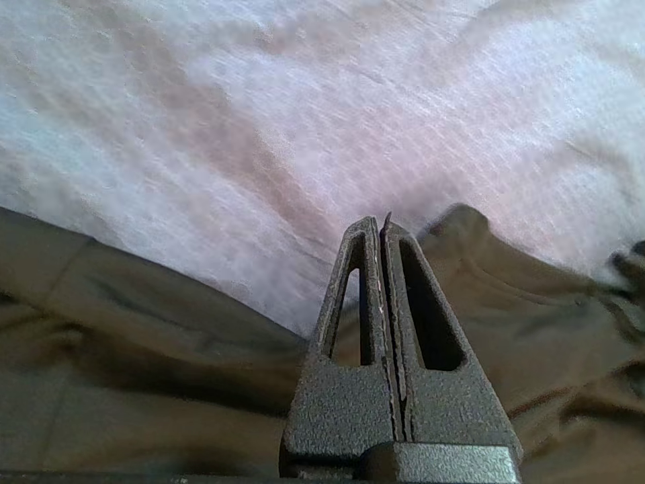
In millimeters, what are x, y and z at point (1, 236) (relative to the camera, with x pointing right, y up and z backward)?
(-90, 1, -125)

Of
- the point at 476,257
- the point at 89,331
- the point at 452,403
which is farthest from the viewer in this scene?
the point at 476,257

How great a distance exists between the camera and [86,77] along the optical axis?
0.474 ft

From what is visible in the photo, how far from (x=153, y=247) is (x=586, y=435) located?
20.4 cm

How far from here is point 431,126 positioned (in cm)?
19.5

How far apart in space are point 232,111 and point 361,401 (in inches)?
4.74

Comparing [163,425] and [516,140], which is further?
[516,140]

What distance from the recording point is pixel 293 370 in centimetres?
14.6

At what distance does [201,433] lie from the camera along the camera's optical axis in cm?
13.6

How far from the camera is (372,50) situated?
186mm

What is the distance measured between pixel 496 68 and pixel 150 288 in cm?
18.6

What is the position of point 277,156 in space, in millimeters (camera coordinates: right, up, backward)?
(-17, 32, -167)

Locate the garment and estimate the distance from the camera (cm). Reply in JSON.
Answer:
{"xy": [111, 336], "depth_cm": 13.3}

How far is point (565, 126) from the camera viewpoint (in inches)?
8.85

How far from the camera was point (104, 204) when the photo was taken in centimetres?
14.3

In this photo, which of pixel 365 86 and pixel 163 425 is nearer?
pixel 163 425

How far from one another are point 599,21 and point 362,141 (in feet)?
0.573

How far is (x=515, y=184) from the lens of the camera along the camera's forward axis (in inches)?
8.28
